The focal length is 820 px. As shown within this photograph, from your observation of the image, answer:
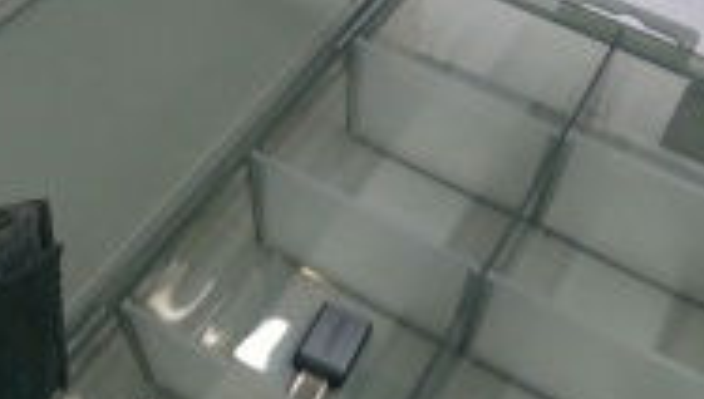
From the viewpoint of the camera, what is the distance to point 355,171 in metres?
0.251

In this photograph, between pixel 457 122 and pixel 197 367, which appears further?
pixel 457 122

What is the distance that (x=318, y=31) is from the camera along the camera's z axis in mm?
273

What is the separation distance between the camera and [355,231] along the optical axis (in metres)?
0.202

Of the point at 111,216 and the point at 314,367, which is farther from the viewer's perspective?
the point at 111,216

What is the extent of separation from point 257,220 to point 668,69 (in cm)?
12.7

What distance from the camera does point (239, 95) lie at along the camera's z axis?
26.4cm

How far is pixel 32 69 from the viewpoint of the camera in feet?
0.882

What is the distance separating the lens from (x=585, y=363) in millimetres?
188

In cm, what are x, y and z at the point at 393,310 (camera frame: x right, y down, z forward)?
(1.1, 3.0, 22.1)

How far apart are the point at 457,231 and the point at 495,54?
0.205ft

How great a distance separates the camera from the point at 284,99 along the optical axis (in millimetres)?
220

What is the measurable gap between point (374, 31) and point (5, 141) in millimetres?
117

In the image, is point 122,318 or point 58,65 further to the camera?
point 58,65

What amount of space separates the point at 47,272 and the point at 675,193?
163 millimetres

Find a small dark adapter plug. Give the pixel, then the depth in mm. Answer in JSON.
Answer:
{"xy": [333, 348], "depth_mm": 210}

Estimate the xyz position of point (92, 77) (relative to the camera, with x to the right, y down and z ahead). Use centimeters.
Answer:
(-8.4, -4.0, 26.9)

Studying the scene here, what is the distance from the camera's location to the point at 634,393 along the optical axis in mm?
186
